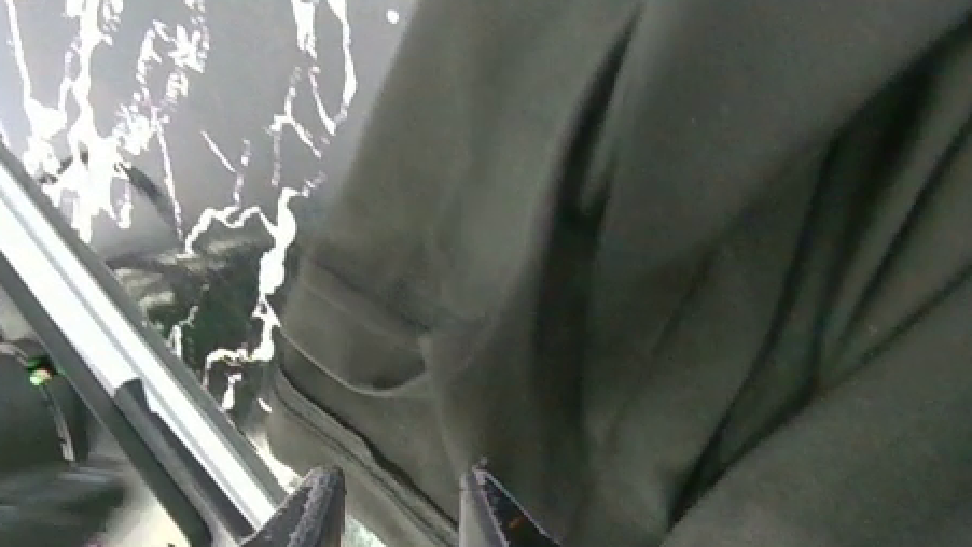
- L/R of the dark cloth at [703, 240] w.r.t. gripper: right
- the dark cloth depth: 136 millimeters
